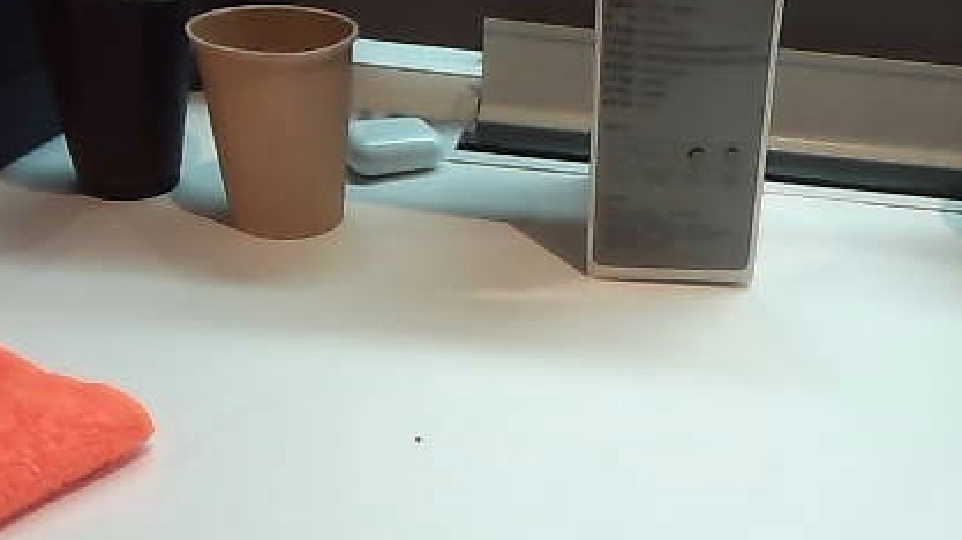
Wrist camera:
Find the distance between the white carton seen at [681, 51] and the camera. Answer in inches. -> Roughly 17.4 in
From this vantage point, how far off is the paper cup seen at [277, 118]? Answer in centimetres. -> Roughly 46.6 cm
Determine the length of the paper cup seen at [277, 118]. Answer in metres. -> Roughly 0.111 m
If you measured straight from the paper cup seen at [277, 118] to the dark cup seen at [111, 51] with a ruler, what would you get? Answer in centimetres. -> Roughly 7.9 cm
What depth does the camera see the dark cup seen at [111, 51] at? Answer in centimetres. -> Roughly 46.7 cm
